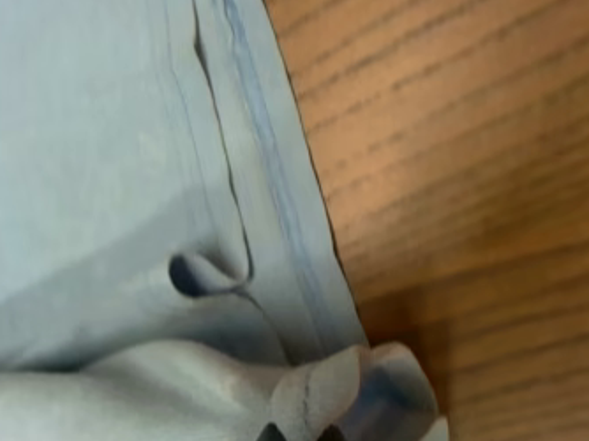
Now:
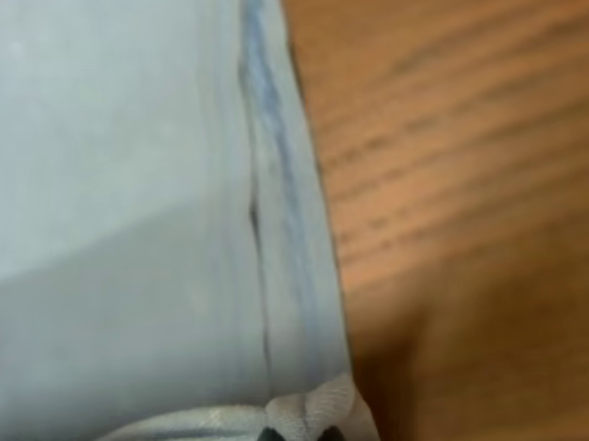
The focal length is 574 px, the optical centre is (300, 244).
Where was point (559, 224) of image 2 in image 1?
[514, 34]
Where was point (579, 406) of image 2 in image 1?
[546, 222]
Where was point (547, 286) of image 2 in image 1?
[506, 102]
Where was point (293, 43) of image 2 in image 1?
out of view
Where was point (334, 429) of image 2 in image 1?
on the gripper
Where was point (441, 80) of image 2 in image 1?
out of view
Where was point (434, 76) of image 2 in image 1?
out of view
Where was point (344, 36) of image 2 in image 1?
out of view
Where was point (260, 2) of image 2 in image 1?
out of view
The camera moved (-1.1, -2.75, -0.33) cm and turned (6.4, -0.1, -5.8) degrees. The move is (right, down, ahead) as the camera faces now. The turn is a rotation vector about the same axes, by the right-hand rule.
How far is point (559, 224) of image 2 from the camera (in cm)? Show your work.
Same point in image 1: (514, 34)
Lens distortion: small
Without the rotation = (514, 34) rotated by (-6.4, 0.1, 5.8) degrees = (525, 126)
Disparity in y = 126 − 224 = -98 px
Pixels from centre = 126 − 244 = -118 px
Depth = (focal length × move down − pixels from centre × move ahead) ÷ disparity = (574 × (-2.75) − (-118) × (-0.33)) ÷ (-98) = (-1578.5 − 38.94) ÷ (-98) = -1617.44 ÷ (-98) = 16.5 cm
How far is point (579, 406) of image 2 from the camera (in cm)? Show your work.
Same point in image 1: (546, 222)
Lens distortion: small
Without the rotation = (546, 222) rotated by (-6.4, 0.1, 5.8) degrees = (546, 311)
Disparity in y = 311 − 406 = -95 px
Pixels from centre = 311 − 244 = 67 px
Depth = (focal length × move down − pixels from centre × move ahead) ÷ disparity = (574 × (-2.75) − 67 × (-0.33)) ÷ (-95) = (-1578.5 − (-22.11)) ÷ (-95) = -1556.39 ÷ (-95) = 16.4 cm
